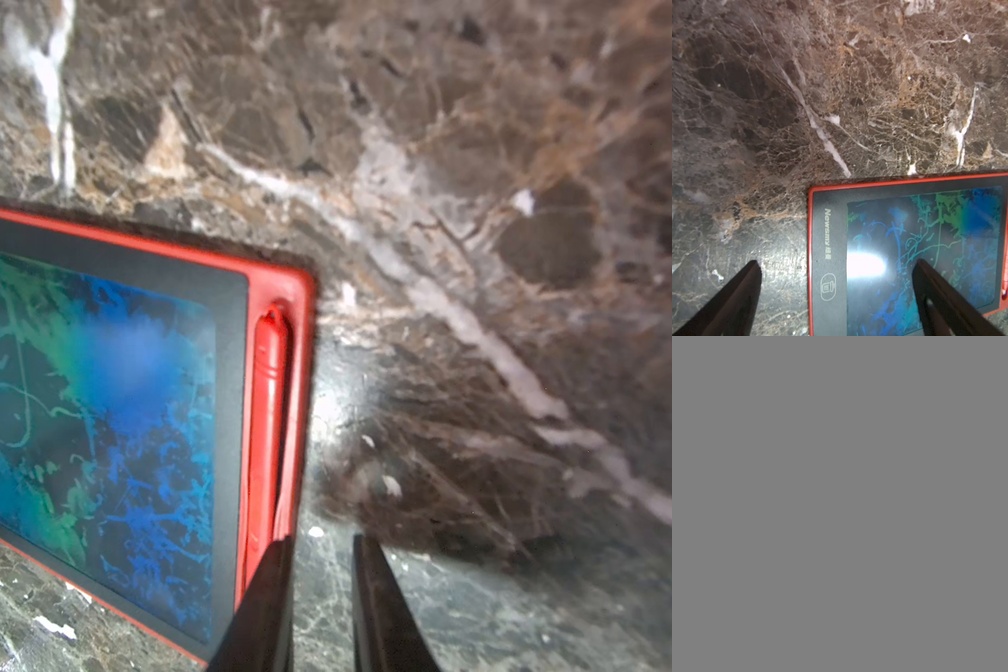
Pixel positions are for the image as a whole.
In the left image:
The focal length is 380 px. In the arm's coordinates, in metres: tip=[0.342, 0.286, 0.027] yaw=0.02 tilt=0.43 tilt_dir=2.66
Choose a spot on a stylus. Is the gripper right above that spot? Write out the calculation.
Stylus: pixel (271, 407)
Where the gripper would land: (333, 529)
Error right in the picture ≈ -0.013 m
Error up in the picture ≈ 0.035 m
Picture right, in the arm's axes = (cos(yaw), sin(yaw)) = (cos(0.02), sin(0.02)) = (1.000, 0.020)
Picture up, in the arm's axes = (-sin(yaw), cos(yaw)) = (-0.020, 1.000)
Move = error right * picture right + error up * picture up = -0.013 * (1.000, 0.020) + 0.035 * (-0.020, 1.000) = (-0.014, 0.035) m
New position = tip + move = (0.342, 0.286) + (-0.014, 0.035) = (0.328, 0.321) m
Length of the move = sqrt((-0.014)^2 + 0.035^2) = 0.038 m
Lined up (within 0.02 m)? 0.038 >= 0.02, so no
